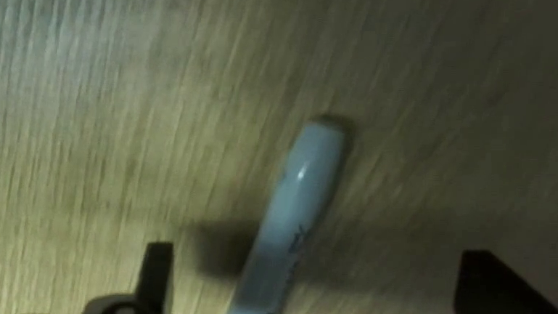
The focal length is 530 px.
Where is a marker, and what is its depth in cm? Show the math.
Pixel: (283, 243)
Opposite edges: (259, 228), (304, 246)
Apparent size = √((304 - 259)² + (246 - 228)²) = 48 px
Actual size ≈ 1.6 cm
Distance = focal length · actual size / apparent size = 530 · 1.6 / 48 = 17.7 cm
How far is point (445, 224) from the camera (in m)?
0.169
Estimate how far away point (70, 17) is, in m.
0.144
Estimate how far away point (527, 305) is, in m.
0.126
